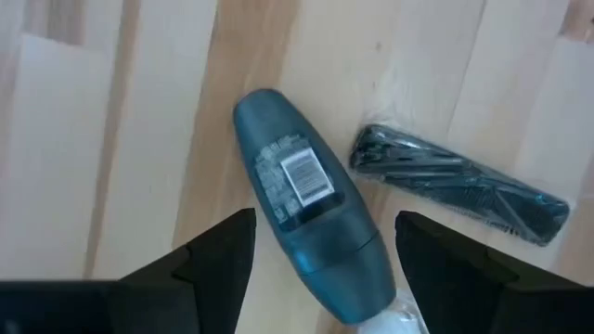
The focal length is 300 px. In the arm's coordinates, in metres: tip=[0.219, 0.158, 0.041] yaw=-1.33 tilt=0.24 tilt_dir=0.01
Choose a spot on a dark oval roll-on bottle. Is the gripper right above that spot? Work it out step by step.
Dark oval roll-on bottle: at (306, 243)
Where the gripper would land: (319, 206)
Offset right in the picture ≈ -0.005 m
Offset up in the picture ≈ -0.015 m
Picture right, in the arm's axes = (cos(yaw), sin(yaw)) = (cos(-1.33), sin(-1.33)) = (0.238, -0.971)
Picture up, in the arm's axes = (-sin(yaw), cos(yaw)) = (0.971, 0.238)
Move = offset right * picture right + offset up * picture up = -0.005 * (0.238, -0.971) + (-0.015) * (0.971, 0.238) = (-0.016, 0.001) m
Goal = tip + move = (0.219, 0.158) + (-0.016, 0.001) = (0.203, 0.159) m
Length of the move = sqrt((-0.016)^2 + 0.001^2) = 0.016 m
Lined up (within 0.02 m)? 0.016 < 0.02, so yes
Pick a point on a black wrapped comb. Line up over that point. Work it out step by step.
Black wrapped comb: at (459, 184)
Where the gripper would land: (319, 206)
Offset right in the picture ≈ 0.081 m
Offset up in the picture ≈ 0.005 m
Picture right, in the arm's axes = (cos(yaw), sin(yaw)) = (cos(-1.33), sin(-1.33)) = (0.238, -0.971)
Picture up, in the arm's axes = (-sin(yaw), cos(yaw)) = (0.971, 0.238)
Move = offset right * picture right + offset up * picture up = 0.081 * (0.238, -0.971) + 0.005 * (0.971, 0.238) = (0.024, -0.077) m
Goal = tip + move = (0.219, 0.158) + (0.024, -0.077) = (0.243, 0.081) m
Length of the move = sqrt(0.024^2 + (-0.077)^2) = 0.081 m
Lined up already (within 0.02 m)? 0.081 >= 0.02, so no
